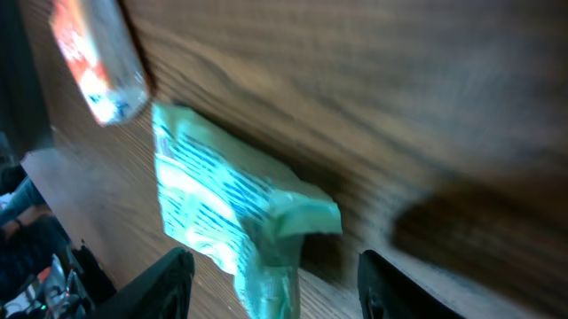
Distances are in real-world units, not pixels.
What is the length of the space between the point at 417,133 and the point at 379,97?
0.016 metres

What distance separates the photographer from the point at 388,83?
8.7 cm

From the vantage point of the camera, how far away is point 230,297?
0.617ft

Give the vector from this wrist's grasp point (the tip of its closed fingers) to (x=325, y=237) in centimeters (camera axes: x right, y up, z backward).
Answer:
(1.8, 0.2, -2.5)

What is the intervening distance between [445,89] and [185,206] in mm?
119

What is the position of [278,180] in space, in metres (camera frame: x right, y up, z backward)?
(-0.001, -0.007, -0.091)

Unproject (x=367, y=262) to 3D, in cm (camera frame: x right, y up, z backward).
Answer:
(2.6, -3.1, -8.6)

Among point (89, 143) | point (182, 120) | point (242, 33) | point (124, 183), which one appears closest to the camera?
point (242, 33)

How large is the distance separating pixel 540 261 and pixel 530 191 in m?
0.019

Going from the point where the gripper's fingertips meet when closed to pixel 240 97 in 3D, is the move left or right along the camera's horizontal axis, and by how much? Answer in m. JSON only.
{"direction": "left", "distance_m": 0.018}

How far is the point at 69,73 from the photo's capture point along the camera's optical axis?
0.272 meters

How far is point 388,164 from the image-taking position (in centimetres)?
9.4

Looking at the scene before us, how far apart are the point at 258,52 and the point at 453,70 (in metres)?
0.071

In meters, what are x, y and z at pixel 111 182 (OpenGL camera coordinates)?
(-0.168, -0.024, -0.283)

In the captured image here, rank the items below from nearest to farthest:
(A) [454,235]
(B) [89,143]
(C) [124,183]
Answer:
(A) [454,235] → (C) [124,183] → (B) [89,143]

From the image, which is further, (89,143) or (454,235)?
(89,143)

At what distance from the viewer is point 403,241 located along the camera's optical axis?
0.098m

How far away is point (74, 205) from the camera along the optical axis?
419mm

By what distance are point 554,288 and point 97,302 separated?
0.481m

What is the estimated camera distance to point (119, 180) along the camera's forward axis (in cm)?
26.5

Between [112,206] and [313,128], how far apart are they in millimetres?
278

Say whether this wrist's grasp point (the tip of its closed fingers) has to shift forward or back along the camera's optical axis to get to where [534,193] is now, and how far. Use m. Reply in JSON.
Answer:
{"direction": "back", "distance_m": 0.024}

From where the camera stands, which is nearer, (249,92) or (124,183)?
(249,92)

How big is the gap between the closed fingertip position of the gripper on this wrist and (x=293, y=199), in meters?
0.026

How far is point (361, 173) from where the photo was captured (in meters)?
0.101

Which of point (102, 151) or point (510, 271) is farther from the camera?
point (102, 151)

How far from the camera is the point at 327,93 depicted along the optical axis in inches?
3.96
